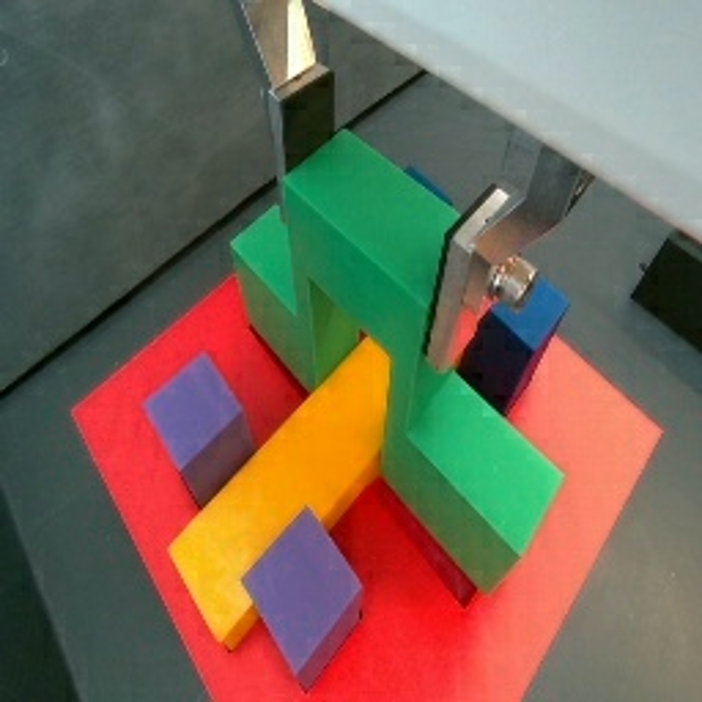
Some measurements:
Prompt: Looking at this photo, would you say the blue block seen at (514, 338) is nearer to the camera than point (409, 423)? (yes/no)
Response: no

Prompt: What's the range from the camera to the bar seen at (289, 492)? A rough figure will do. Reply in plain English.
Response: Approximately 7 in.

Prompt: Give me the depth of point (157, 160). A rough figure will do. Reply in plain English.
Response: Estimated at 13 in.

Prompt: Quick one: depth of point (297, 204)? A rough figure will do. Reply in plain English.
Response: I'd say 6 in.

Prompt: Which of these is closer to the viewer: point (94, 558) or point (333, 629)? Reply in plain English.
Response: Point (333, 629) is closest.

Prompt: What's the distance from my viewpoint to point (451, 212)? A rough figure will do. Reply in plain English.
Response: Roughly 6 in.

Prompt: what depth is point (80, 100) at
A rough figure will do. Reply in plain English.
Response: Point (80, 100) sits about 12 in away.

